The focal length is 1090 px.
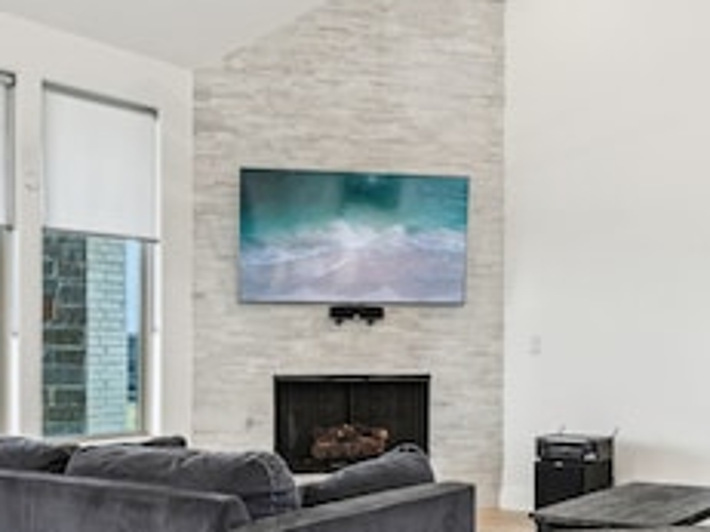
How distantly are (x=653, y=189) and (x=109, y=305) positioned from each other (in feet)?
11.7

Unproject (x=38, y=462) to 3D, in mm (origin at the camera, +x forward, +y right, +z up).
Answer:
(3122, -871, -551)

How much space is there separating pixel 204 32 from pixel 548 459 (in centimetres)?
351

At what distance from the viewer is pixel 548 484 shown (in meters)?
6.78

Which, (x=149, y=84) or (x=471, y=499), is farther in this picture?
(x=149, y=84)

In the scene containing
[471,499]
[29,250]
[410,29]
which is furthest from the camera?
[410,29]

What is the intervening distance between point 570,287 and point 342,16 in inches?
95.3

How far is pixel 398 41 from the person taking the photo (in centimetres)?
768

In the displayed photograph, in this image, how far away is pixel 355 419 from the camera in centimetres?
748

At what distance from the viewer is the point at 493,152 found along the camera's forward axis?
7688 mm

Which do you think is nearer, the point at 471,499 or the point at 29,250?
the point at 471,499

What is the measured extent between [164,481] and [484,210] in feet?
16.9

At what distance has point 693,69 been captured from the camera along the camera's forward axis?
6.89 m

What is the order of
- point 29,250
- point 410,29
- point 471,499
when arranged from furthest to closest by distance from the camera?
point 410,29, point 29,250, point 471,499

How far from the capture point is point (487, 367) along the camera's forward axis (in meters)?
7.59

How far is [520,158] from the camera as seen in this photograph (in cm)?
760

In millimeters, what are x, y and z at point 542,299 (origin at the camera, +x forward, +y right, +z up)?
(7450, 1305, -235)

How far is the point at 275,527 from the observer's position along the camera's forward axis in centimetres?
261

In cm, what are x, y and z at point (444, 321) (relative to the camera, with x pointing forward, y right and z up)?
(759, 63, -39)

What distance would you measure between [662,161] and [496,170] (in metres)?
1.22

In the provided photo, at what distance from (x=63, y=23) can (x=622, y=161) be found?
3552 millimetres

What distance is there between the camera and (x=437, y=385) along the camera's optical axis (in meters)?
7.55
